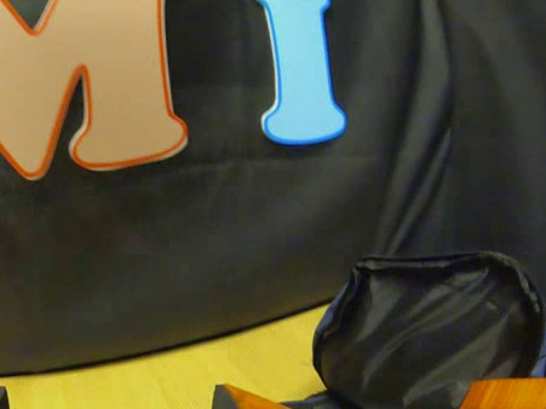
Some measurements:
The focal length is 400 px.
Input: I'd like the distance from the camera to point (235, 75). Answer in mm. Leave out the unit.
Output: 489
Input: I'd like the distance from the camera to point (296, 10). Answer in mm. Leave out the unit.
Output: 528
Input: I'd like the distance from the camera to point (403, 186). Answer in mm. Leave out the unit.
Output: 794
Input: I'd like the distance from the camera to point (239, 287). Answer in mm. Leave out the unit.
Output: 595
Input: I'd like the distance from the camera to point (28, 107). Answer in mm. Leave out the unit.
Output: 317
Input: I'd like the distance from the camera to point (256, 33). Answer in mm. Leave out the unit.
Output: 494
